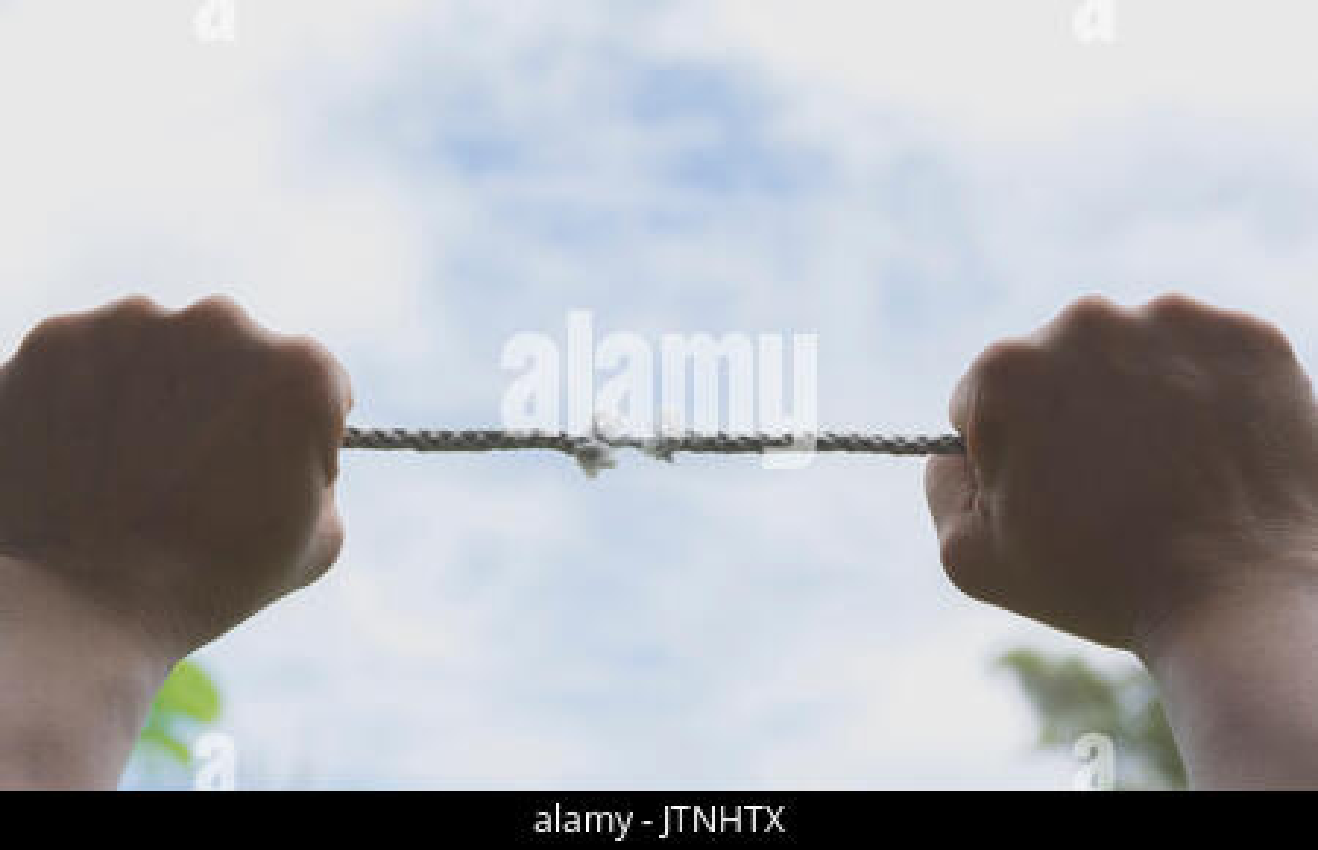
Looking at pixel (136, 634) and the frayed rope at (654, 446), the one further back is the frayed rope at (654, 446).
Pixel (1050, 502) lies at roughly 51 centimetres from the camera.
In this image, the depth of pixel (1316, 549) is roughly 50 centimetres.
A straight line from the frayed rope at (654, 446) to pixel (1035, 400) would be 12 centimetres long.
